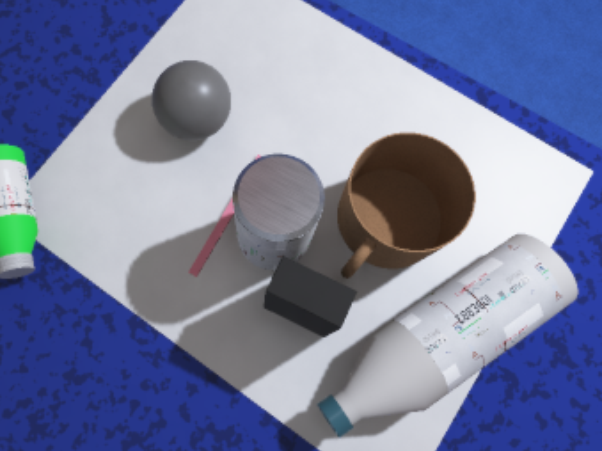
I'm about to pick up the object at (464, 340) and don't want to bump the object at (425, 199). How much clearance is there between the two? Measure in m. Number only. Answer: 0.025
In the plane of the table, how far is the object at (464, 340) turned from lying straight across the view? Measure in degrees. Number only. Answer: 35
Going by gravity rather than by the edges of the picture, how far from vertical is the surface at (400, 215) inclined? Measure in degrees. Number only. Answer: 90
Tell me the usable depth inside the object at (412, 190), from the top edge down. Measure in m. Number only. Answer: 0.077
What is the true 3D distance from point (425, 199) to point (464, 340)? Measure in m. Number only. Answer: 0.147
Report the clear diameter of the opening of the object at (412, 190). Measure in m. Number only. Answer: 0.097
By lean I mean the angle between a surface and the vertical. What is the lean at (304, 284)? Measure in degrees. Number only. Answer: 90
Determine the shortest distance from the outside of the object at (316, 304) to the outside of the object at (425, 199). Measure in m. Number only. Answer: 0.019
